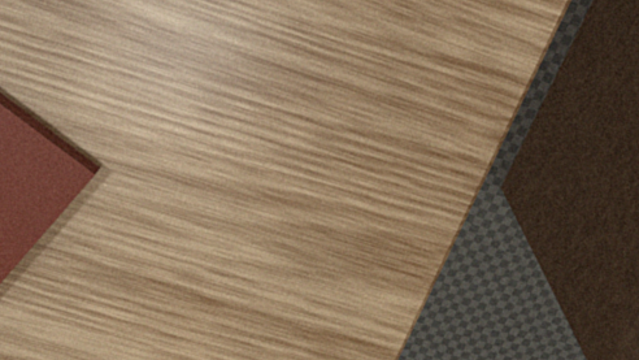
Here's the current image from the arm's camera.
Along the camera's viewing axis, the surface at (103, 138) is 24.8 centimetres out.
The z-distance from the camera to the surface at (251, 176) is 25.3 centimetres.
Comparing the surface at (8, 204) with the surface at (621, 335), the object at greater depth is the surface at (621, 335).
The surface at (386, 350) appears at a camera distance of 28.4 centimetres.
